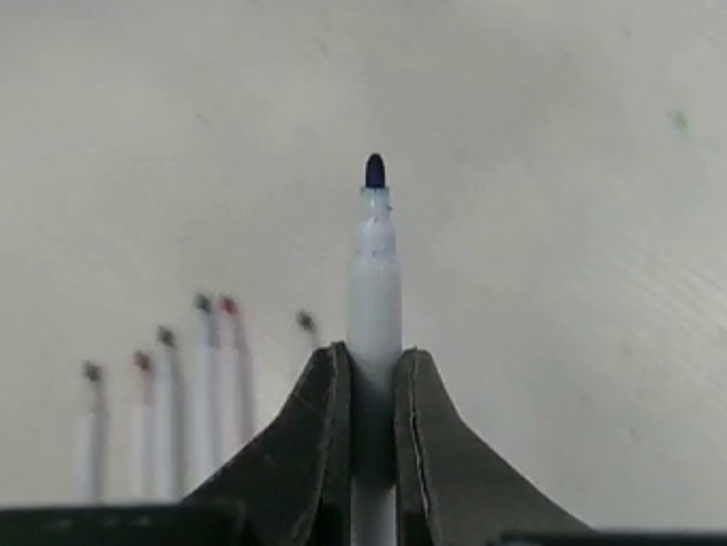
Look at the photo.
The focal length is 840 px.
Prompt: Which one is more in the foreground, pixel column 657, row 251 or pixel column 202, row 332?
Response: pixel column 657, row 251

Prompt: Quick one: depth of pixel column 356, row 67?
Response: 280 mm

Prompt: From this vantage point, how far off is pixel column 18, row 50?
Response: 322 mm

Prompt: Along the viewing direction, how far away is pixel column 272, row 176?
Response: 284 mm

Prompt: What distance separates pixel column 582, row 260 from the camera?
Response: 251 mm

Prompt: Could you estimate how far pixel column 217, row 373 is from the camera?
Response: 280 mm

